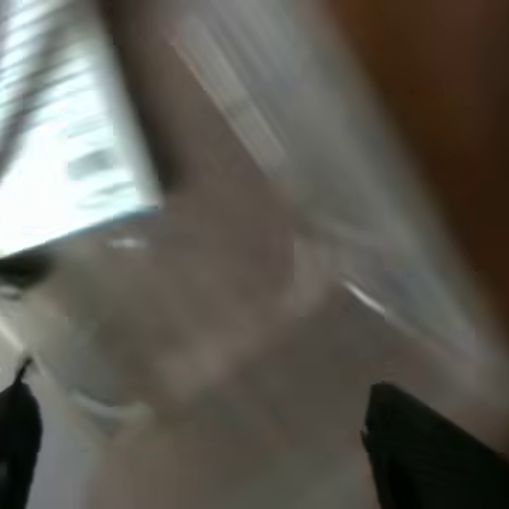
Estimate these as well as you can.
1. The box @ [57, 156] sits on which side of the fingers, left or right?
Looks like left.
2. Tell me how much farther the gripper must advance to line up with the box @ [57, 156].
It's 109 millimetres.
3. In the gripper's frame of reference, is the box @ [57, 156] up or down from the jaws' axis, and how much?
Go 30 millimetres up.
